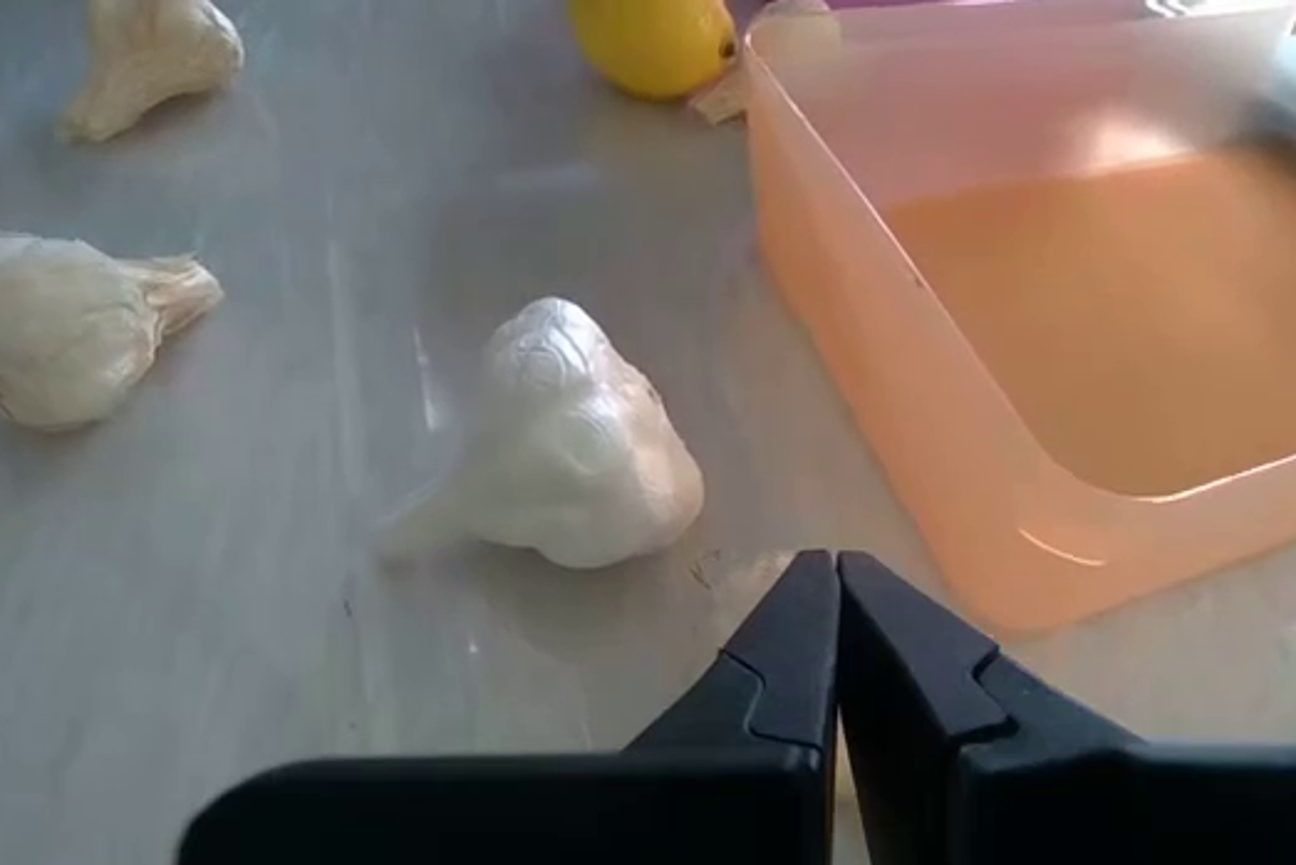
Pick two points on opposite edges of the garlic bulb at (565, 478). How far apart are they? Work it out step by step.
Actual span ≈ 5.1 cm
Edges: (469, 424), (676, 541)
Span in the image = √((676 - 469)² + (541 - 424)²) = 238 px
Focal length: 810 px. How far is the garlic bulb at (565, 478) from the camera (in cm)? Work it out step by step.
Distance from the camera = focal length · actual span / span in the image = 810 · 5.1 / 238 = 17.4 cm
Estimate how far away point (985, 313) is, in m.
0.27
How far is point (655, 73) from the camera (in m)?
0.31
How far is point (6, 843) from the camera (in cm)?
14.8
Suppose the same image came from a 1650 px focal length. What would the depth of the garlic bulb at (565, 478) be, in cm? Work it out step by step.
Distance from the camera = focal length · actual span / span in the image = 1650 · 5.1 / 238 = 35.4 cm
